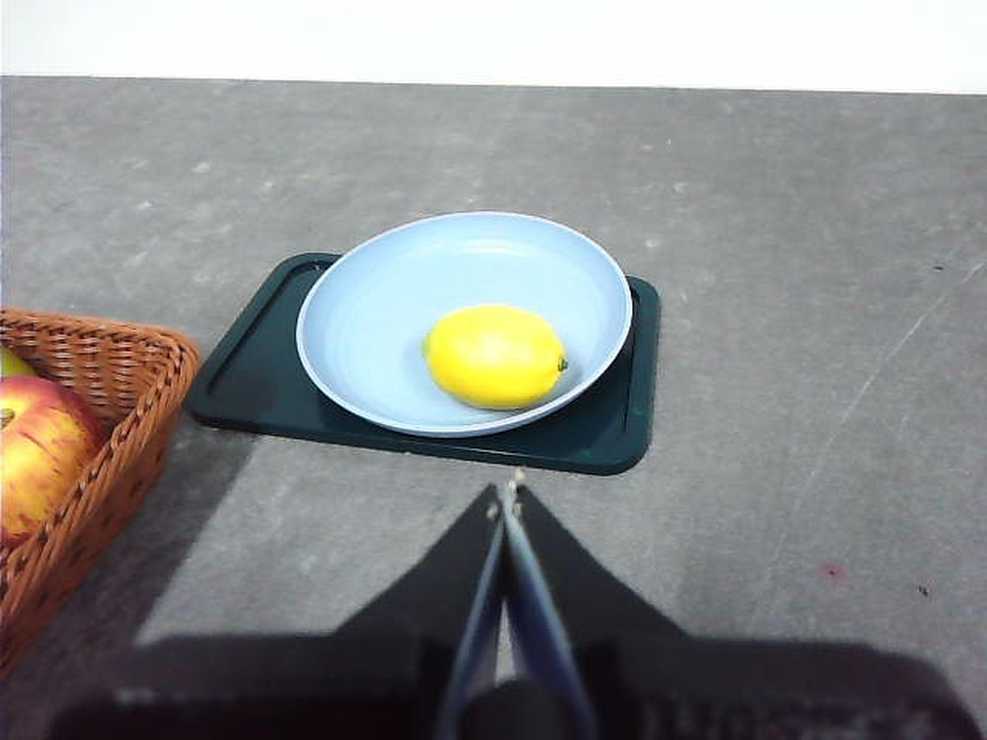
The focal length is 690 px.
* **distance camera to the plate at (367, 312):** 43.8 centimeters
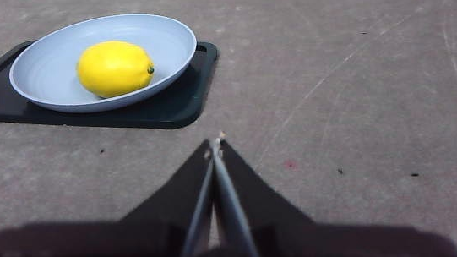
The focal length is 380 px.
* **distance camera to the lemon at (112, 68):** 35.0 centimeters
